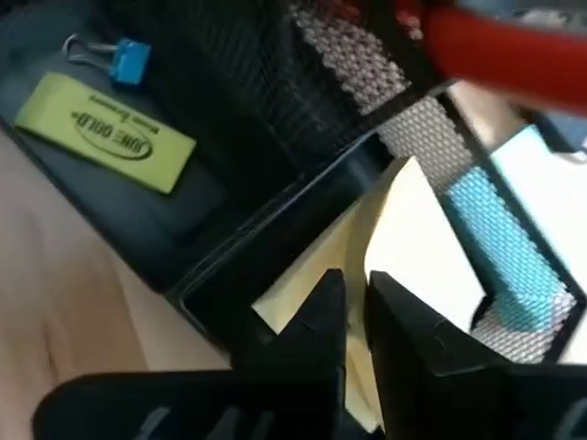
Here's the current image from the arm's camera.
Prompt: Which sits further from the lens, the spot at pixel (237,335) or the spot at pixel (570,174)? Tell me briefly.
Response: The more distant is the spot at pixel (570,174).

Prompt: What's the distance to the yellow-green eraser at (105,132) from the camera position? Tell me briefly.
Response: The depth is 130 millimetres.

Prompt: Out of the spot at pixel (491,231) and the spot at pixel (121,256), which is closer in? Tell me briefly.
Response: The spot at pixel (121,256) is the nearer one.

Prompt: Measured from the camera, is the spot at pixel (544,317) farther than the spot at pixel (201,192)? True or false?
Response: true

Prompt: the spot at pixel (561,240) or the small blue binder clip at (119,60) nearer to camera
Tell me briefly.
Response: The small blue binder clip at (119,60) is nearer the lens.

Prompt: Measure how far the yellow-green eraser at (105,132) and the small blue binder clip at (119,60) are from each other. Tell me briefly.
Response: Looks like 26 millimetres.

